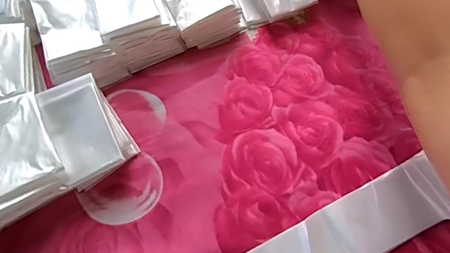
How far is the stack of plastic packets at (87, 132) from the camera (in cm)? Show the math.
Endpoints: (68, 81), (106, 176)
Real span ≈ 9.8 cm
Apparent span = √((106 - 68)² + (176 - 81)²) = 102 px
Focal length ≈ 340 px
Depth = focal length · real span / apparent span = 340 · 9.8 / 102 = 32.7 cm
